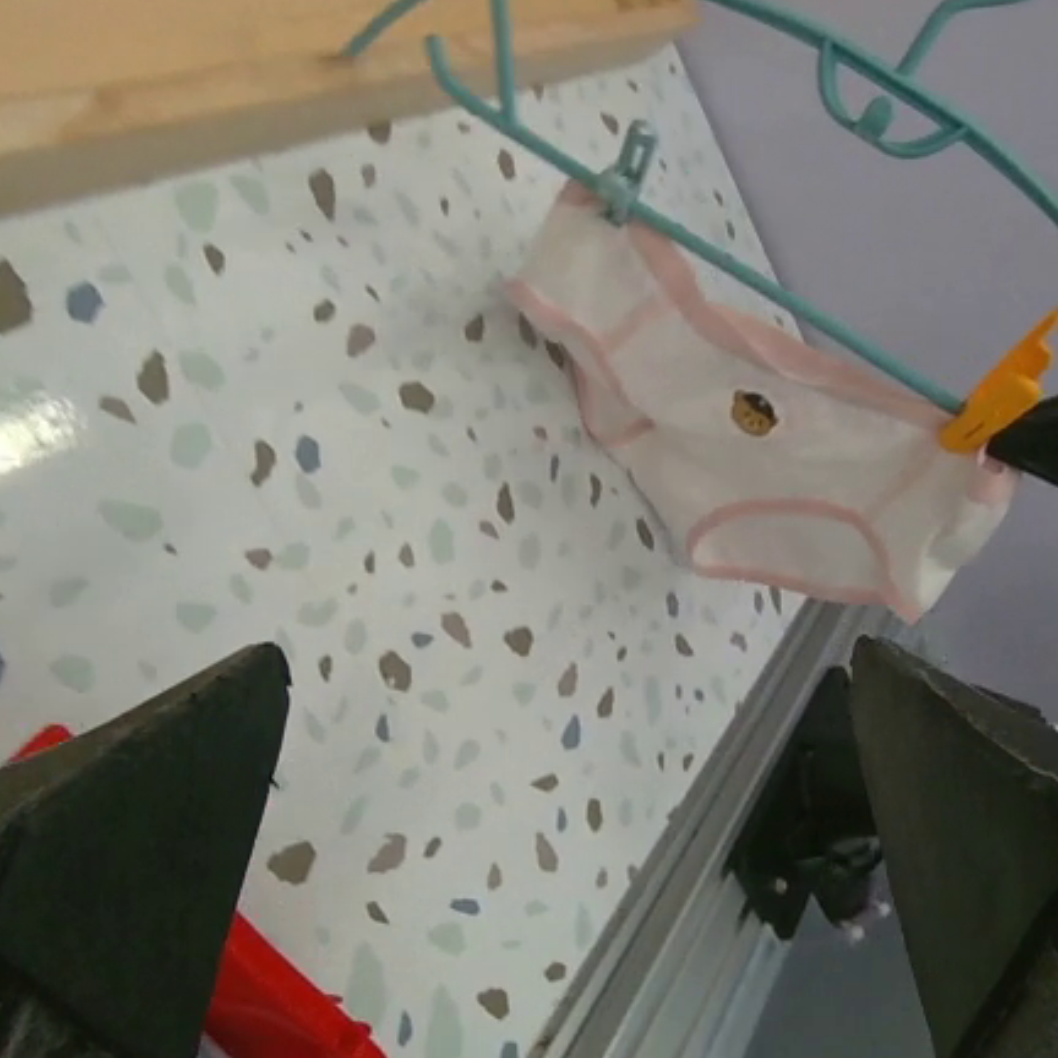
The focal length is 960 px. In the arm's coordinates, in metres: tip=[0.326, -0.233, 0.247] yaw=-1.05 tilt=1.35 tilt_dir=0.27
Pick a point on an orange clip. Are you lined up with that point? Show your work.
Orange clip: pixel (1012, 388)
Going straight down, the gripper lands at: (24, 768)
Gap right in the image ≈ 0.235 m
Gap up in the image ≈ 0.143 m
Image right, in the arm's axes = (cos(yaw), sin(yaw)) = (cos(-1.05), sin(-1.05)) = (0.498, -0.867)
Image up, in the arm's axes = (-sin(yaw), cos(yaw)) = (0.867, 0.498)
Move = gap right × image right + gap up × image up = 0.235 × (0.498, -0.867) + 0.143 × (0.867, 0.498) = (0.241, -0.133) m
Target = tip + move = (0.326, -0.233) + (0.241, -0.133) = (0.567, -0.366) m
Length of the move = √(0.241² + (-0.133)²) = 0.275 m
Lined up (within 0.02 m)? 0.275 ≥ 0.02, so no
